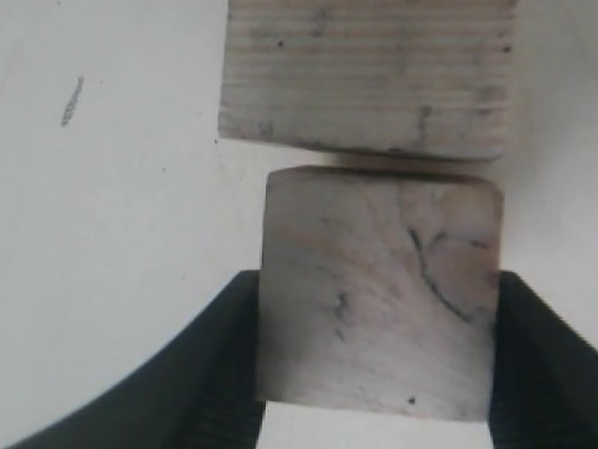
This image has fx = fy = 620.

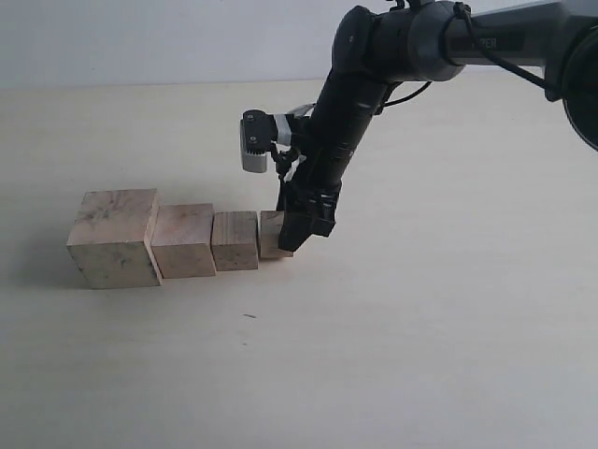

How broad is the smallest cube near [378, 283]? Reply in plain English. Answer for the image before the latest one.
Width-wise, the smallest cube near [378, 283] comes in at 37 millimetres.
